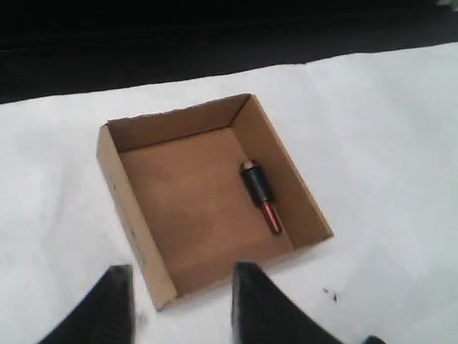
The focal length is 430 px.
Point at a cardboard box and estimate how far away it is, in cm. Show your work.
Location: (192, 221)
Endpoints: (121, 220), (287, 151)
Size in pixels = √((287 − 121)² + (220 − 151)²) = 180 px
True size ≈ 15.5 cm
Depth = focal length × true size ÷ size in pixels = 430 × 15.5 ÷ 180 = 37.0 cm
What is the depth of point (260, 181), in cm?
39.6
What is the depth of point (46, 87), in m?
0.406
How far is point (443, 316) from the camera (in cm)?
39.8
